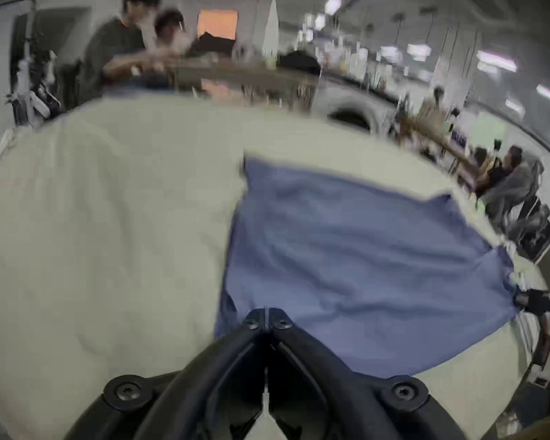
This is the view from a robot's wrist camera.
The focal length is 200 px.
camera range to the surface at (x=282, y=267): 17.5 centimetres
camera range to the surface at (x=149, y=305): 12.8 centimetres
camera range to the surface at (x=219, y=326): 13.5 centimetres
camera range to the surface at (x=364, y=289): 17.9 centimetres
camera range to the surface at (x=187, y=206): 21.4 centimetres
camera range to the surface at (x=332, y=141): 59.0 centimetres
